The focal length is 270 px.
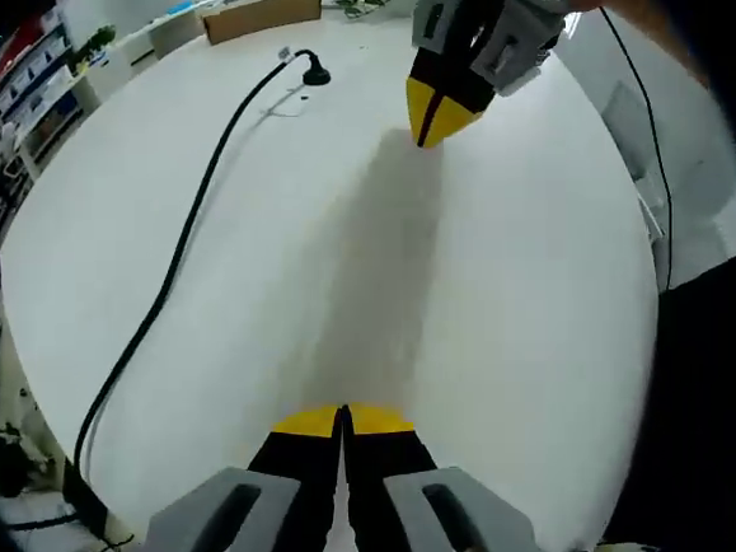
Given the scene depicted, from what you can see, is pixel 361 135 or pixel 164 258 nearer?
pixel 164 258

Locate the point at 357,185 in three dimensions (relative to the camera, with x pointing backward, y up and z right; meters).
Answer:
(-0.214, 0.075, -0.008)

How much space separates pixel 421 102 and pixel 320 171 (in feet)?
0.357

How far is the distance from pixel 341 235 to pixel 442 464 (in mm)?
175

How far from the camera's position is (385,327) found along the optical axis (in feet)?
0.560

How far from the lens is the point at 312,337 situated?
0.538ft

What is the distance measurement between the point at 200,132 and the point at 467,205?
297 mm

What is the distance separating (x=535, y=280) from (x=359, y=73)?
34.1cm

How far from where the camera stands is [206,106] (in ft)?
0.842

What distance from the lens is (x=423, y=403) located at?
15.4 centimetres

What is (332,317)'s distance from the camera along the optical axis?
0.558 feet

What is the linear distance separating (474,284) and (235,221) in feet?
0.621

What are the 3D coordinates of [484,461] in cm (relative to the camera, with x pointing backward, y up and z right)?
(-13.9, -12.5, 8.3)

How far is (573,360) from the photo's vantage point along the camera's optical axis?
17.2 centimetres

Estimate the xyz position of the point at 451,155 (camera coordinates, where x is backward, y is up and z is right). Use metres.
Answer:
(-0.241, 0.120, 0.085)

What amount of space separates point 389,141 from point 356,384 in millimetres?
217

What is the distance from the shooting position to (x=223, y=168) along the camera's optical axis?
0.697 ft

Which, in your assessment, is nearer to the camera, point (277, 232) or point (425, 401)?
point (425, 401)

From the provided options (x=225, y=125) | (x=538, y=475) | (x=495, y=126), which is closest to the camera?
(x=538, y=475)

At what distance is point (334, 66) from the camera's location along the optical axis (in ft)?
1.003

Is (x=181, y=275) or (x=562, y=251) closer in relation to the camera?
(x=181, y=275)

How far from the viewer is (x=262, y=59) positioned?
318 millimetres

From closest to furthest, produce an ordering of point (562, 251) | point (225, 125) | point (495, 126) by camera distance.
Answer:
point (562, 251) < point (225, 125) < point (495, 126)
